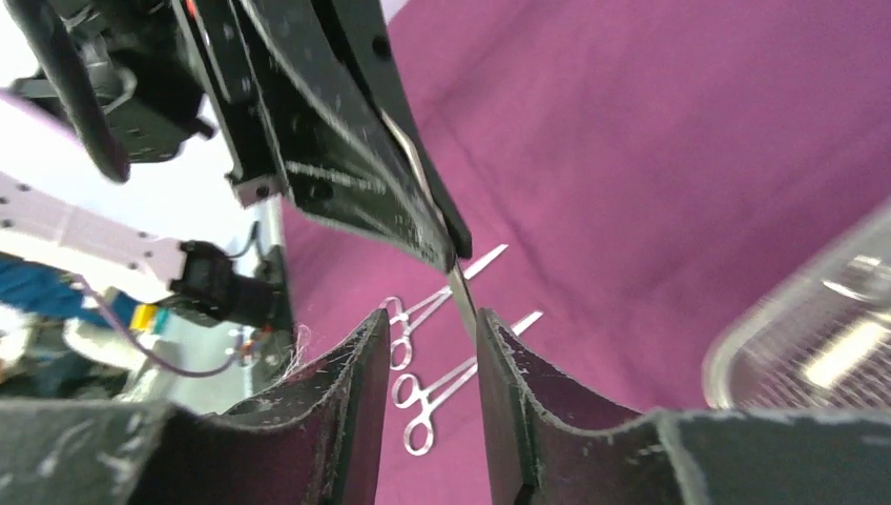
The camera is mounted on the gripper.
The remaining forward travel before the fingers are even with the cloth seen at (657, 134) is 0.18m.
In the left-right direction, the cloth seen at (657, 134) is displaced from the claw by 0.15m right.
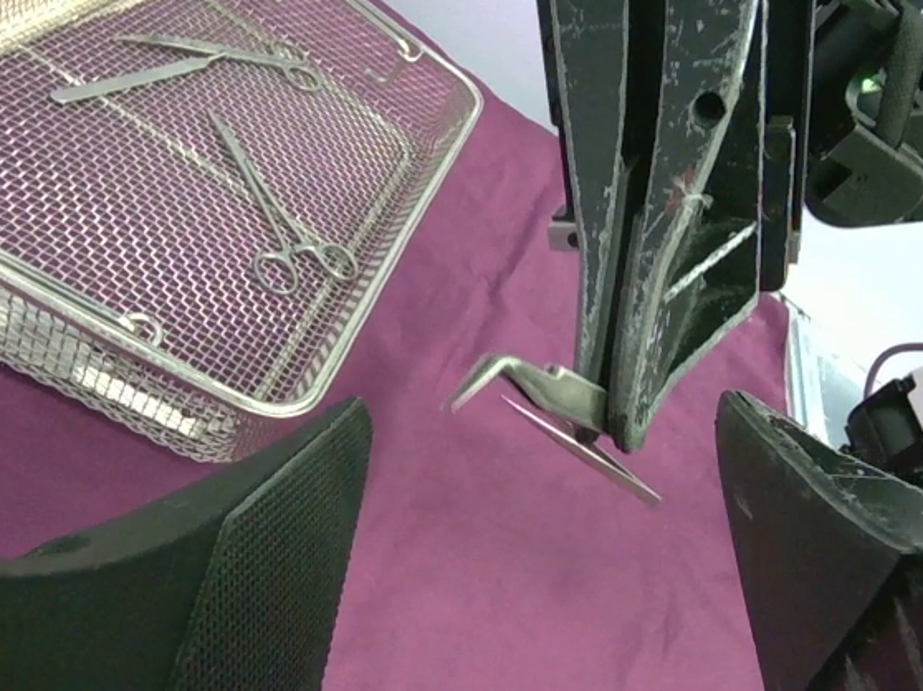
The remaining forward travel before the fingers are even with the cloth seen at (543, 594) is 0.06m.
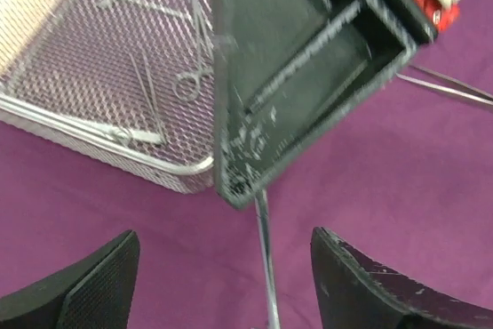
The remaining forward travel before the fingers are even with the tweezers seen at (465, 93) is 0.21m.
